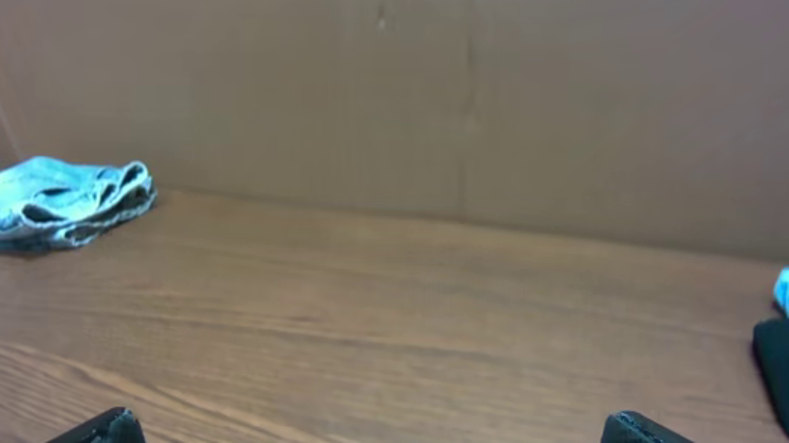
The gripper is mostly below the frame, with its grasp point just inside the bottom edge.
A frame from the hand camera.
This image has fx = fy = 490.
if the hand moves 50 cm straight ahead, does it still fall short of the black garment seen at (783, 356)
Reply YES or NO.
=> NO
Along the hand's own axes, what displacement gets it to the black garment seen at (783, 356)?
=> Right by 30.4 cm, down by 14.5 cm, forward by 22.6 cm
